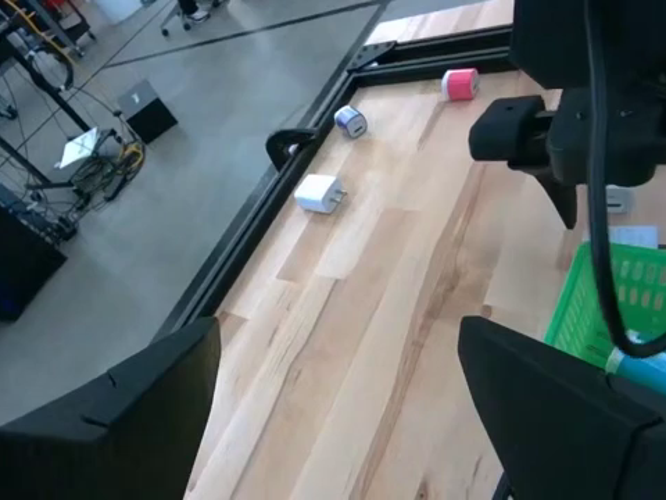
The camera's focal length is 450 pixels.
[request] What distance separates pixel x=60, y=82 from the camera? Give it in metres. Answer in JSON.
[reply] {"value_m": 2.879}
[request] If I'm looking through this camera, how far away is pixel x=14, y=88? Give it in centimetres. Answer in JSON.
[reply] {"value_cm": 473.2}
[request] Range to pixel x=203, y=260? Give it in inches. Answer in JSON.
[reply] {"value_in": 81.1}
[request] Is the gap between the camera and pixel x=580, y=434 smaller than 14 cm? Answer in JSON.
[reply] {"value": true}
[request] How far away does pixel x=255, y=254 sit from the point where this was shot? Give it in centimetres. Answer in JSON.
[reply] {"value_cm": 53.3}
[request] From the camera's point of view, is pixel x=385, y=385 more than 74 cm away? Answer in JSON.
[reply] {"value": false}
